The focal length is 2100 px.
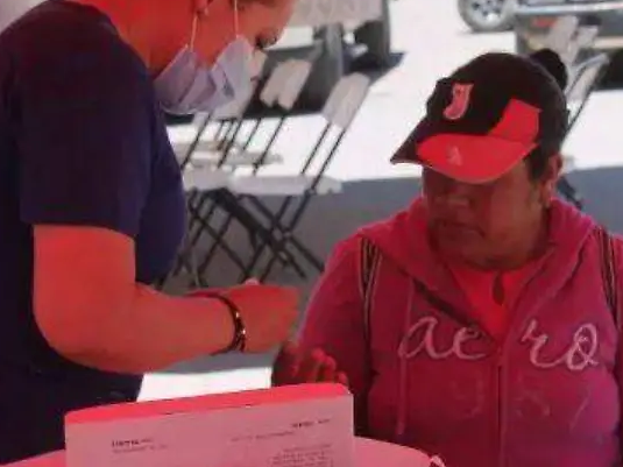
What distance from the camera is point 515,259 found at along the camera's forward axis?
3122mm

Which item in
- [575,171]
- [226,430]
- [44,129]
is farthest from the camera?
[575,171]

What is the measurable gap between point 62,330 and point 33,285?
16 centimetres

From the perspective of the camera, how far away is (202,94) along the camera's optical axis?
2.69 meters

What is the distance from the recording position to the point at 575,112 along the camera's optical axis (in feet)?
31.5

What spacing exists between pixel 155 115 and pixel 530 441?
0.89 meters

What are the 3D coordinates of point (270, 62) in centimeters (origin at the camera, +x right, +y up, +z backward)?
(-29, 122, -1491)

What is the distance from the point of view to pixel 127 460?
202 centimetres

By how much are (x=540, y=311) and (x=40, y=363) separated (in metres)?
0.81

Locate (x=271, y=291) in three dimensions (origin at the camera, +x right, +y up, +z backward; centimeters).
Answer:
(-5, -7, -260)

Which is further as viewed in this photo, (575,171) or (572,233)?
(575,171)

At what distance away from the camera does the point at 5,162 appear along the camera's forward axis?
2504 mm

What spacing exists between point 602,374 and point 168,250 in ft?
2.58

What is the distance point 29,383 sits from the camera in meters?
2.65

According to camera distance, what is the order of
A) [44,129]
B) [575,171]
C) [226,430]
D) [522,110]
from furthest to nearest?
[575,171]
[522,110]
[44,129]
[226,430]

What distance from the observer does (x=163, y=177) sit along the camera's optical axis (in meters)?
2.56

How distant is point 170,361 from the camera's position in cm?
249

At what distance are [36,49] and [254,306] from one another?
0.41 meters

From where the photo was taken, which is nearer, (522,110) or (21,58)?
(21,58)

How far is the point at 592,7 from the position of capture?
16.1 m

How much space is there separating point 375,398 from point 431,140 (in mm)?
425

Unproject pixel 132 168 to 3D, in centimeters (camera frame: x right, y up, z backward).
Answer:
(-21, 7, -240)

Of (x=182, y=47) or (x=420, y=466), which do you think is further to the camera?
(x=182, y=47)
